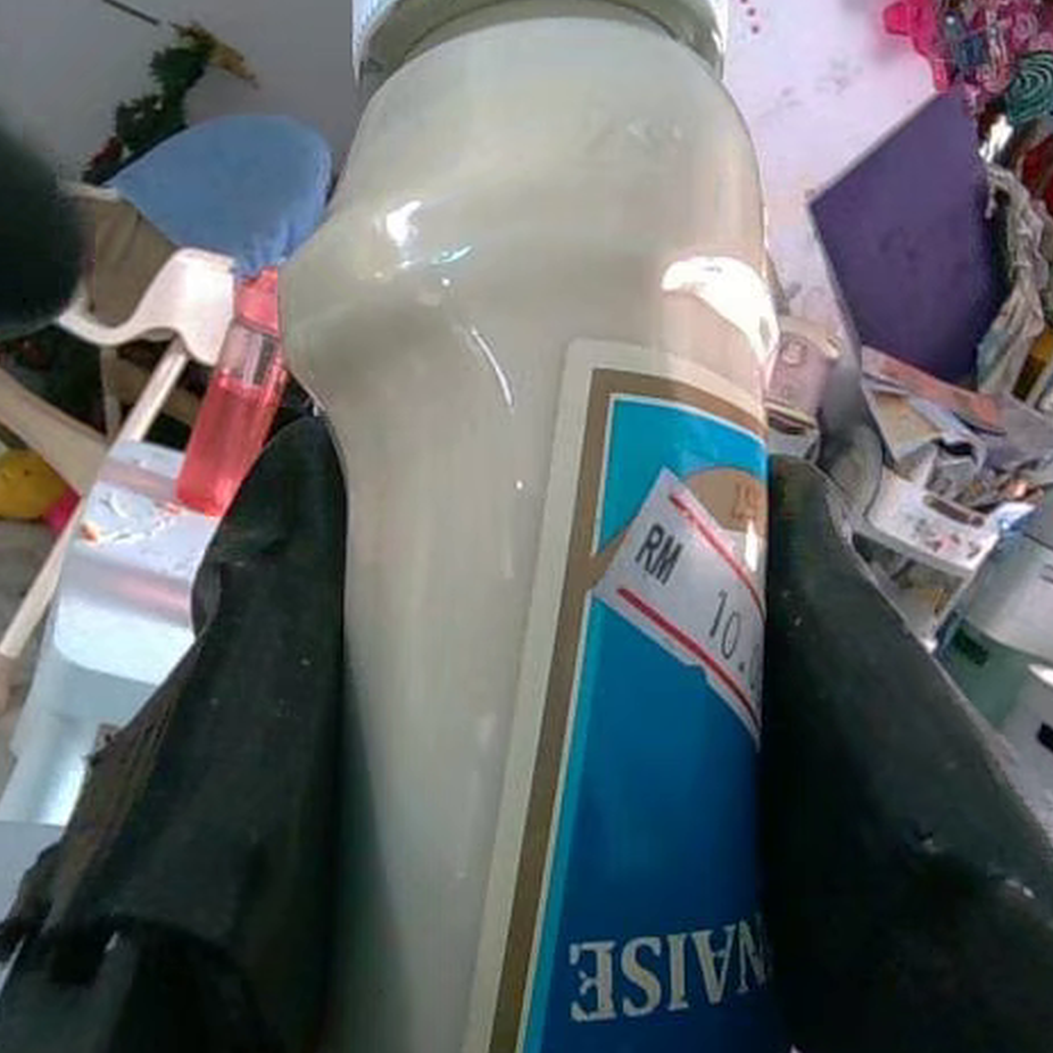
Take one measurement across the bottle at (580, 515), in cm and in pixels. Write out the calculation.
True size ~ 3.2 cm
Endpoints: (349, 518), (765, 513)
Size in the image = sqrt((765 - 349)**2 + (518 - 513)**2) = 416 px
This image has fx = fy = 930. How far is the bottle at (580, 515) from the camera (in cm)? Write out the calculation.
Distance = focal length * true size / size in the image = 930 * 3.2 / 416 = 7.2 cm
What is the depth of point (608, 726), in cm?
6.0
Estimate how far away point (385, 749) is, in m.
0.064
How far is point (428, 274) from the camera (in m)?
0.069
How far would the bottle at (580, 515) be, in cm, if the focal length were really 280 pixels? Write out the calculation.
Distance = focal length * true size / size in the image = 280 * 3.2 / 416 = 2.2 cm
